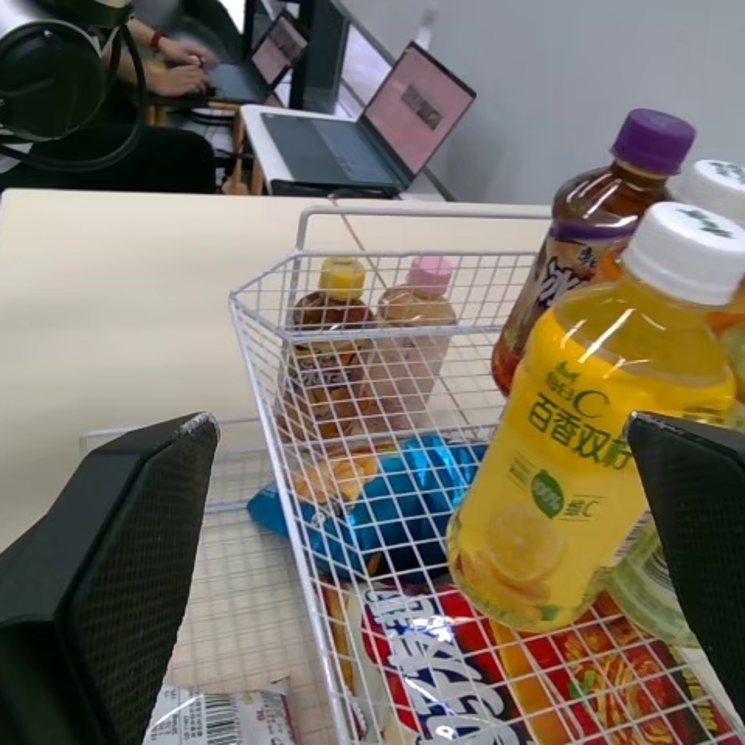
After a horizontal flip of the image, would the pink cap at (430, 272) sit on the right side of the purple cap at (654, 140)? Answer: Yes
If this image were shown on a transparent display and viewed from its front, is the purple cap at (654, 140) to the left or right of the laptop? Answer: Right
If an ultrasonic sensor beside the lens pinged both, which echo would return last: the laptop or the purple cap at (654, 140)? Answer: The laptop
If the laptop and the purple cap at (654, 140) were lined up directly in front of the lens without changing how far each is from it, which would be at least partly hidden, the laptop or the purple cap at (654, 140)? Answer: The laptop
